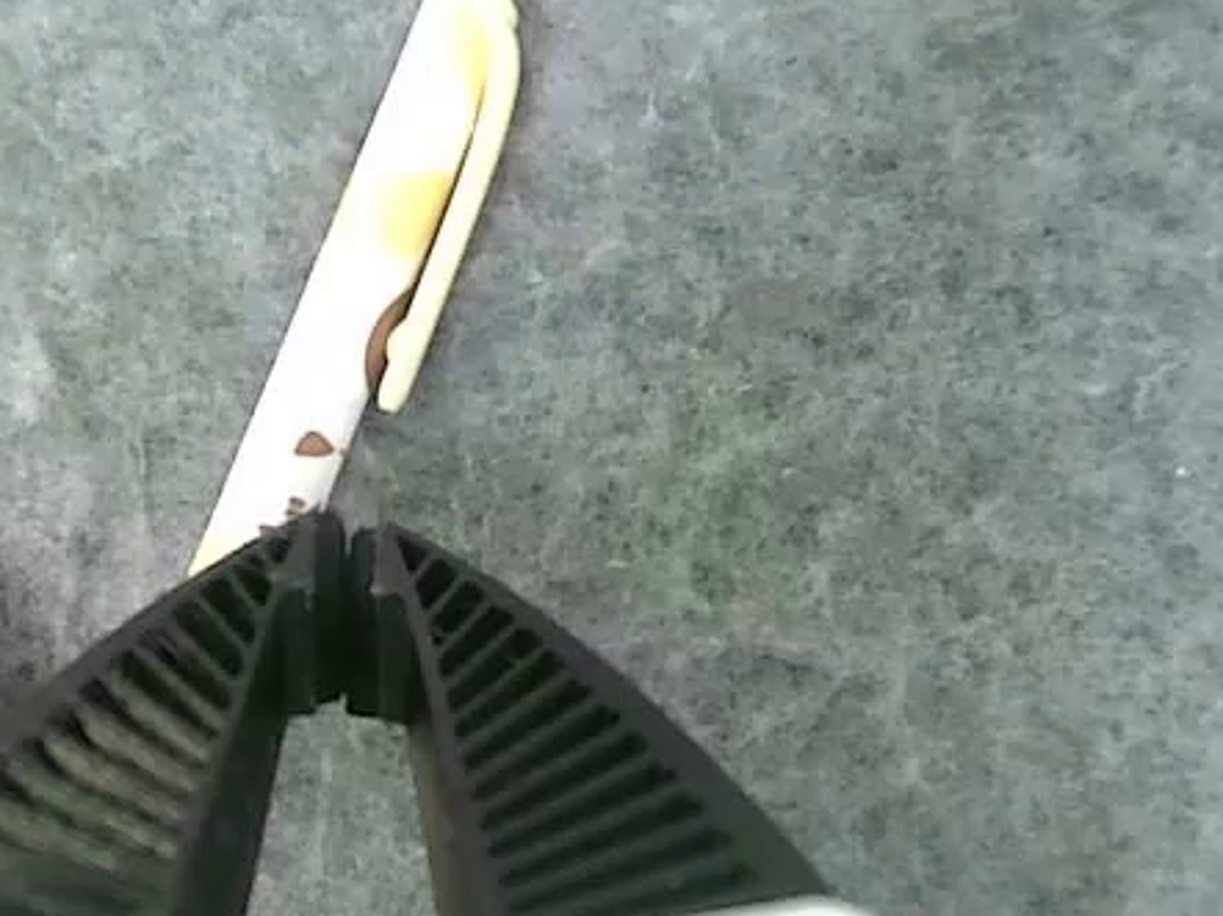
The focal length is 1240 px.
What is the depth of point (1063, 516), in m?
0.141
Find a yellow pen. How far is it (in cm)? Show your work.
Pixel: (394, 280)
Edge pixels: (333, 221), (459, 273)
Size in the image = √((459 − 333)² + (273 − 221)²) = 136 px
True size ≈ 1.5 cm
Depth = focal length × true size ÷ size in the image = 1240 × 1.5 ÷ 136 = 13.7 cm
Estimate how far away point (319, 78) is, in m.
0.150
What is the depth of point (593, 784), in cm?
9.0
